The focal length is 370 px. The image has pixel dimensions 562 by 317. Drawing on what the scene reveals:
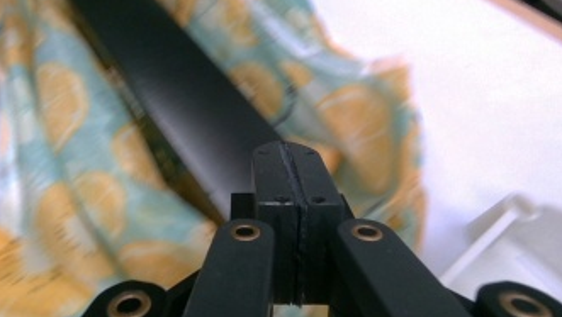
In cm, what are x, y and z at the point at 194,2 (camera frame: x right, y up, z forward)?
(-5.7, 10.2, 23.4)

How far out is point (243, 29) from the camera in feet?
0.72

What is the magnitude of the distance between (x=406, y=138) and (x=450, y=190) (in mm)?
102

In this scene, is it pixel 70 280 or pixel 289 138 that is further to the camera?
pixel 289 138

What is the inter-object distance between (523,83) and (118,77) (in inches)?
12.52

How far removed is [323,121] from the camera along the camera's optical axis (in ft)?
0.62

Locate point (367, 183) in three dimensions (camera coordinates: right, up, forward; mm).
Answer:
(39, -11, 172)

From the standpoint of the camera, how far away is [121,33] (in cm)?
19.9

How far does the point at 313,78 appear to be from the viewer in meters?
0.19

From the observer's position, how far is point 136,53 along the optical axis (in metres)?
0.19

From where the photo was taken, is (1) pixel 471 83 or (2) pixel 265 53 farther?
(1) pixel 471 83

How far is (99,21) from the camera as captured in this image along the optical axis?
0.661 feet

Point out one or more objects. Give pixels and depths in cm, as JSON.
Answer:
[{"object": "box", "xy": [170, 90], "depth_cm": 18.0}]

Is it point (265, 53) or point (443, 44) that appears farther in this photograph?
point (443, 44)

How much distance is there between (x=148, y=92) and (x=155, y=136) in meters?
0.02

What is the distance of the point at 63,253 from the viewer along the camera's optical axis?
14.3cm

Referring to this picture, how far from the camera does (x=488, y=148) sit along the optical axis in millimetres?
271

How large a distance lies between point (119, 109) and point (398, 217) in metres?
0.14
